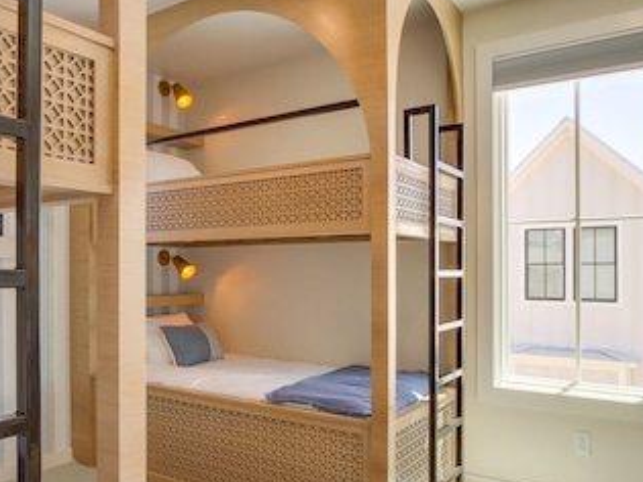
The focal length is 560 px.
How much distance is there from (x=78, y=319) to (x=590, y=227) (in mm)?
3213

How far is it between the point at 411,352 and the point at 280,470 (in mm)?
1306

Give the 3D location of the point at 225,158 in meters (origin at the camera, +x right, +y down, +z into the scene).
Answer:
(-0.83, -0.68, 4.59)

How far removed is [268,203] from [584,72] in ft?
6.31

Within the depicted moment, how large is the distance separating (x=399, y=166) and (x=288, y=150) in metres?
1.68

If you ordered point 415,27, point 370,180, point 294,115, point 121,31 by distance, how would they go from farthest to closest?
point 415,27
point 294,115
point 370,180
point 121,31

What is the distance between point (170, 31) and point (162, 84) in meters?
1.06

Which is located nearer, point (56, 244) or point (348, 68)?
point (348, 68)

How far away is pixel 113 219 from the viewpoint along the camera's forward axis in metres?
1.27

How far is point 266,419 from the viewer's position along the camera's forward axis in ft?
9.54

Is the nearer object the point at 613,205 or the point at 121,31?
the point at 121,31

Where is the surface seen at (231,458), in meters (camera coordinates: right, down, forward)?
(-0.51, 1.20, 2.99)

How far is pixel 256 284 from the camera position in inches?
170

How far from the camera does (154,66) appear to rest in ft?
13.9

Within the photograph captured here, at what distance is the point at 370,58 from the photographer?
2.73 m

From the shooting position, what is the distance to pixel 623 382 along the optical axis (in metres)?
3.32

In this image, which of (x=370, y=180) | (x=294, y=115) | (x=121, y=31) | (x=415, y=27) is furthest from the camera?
(x=415, y=27)

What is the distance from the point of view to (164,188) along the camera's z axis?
330 centimetres

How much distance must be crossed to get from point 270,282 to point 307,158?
0.98 m

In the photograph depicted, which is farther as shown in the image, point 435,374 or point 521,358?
point 521,358

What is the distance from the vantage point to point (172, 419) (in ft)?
10.5

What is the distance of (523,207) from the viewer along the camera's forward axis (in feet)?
11.8

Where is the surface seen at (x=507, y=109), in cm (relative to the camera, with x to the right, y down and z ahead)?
(108, -79, 363)
